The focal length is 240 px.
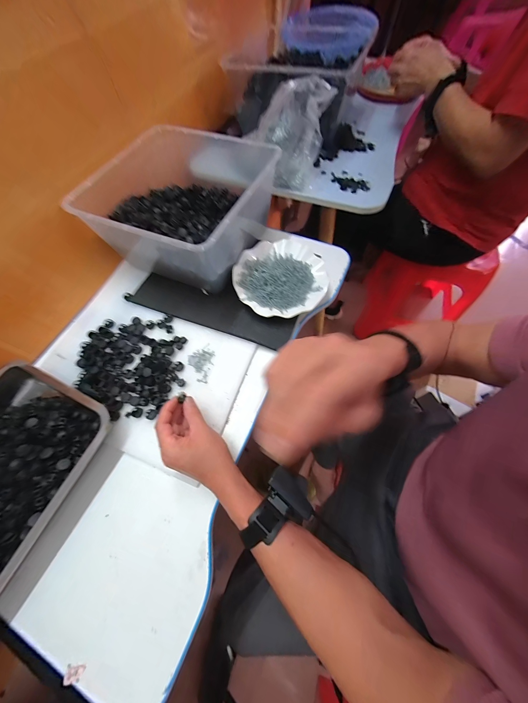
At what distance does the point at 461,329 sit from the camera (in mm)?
323

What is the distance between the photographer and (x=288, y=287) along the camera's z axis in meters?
0.460

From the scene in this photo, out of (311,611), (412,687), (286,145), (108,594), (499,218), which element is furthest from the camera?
(499,218)

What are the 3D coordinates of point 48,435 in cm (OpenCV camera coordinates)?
(-33.5, 13.2, 36.6)

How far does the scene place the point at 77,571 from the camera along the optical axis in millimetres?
324

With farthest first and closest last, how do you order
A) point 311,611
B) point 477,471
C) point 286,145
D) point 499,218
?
point 499,218, point 286,145, point 477,471, point 311,611

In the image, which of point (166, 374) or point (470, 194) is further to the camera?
point (470, 194)

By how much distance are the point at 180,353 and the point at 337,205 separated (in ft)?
1.491

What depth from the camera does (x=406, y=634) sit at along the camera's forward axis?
22.7 cm

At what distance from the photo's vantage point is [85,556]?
331mm

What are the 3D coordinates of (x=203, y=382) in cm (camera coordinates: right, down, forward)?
(-10.7, 5.4, 41.5)

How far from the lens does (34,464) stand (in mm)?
339

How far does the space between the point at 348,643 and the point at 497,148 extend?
2.532ft

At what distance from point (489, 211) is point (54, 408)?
3.258 feet

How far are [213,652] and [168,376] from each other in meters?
1.021

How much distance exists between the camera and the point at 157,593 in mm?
313

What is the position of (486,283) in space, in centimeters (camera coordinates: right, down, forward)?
(70.3, -21.4, 74.3)

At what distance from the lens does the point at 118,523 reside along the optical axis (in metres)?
0.347

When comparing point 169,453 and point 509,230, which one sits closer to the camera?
point 169,453

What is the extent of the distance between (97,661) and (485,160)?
1.014 meters

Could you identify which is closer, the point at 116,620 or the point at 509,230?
the point at 116,620

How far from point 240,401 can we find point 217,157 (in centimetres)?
56.4

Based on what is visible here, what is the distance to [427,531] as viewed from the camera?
309 mm
